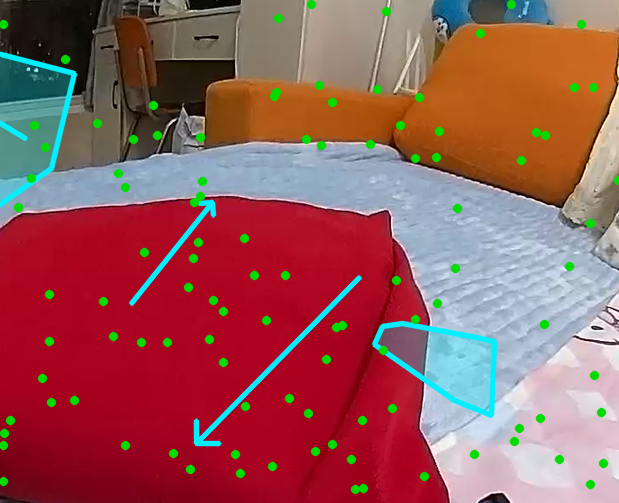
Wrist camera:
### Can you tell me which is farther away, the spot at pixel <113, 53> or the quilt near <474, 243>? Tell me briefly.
The spot at pixel <113, 53>.

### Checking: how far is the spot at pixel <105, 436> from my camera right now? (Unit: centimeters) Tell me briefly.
Close to 18.1 cm.

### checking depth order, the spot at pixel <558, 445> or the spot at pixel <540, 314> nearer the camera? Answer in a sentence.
The spot at pixel <558, 445> is in front.

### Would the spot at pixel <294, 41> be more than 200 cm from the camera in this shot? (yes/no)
no

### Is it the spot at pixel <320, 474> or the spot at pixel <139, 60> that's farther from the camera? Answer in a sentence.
The spot at pixel <139, 60> is more distant.

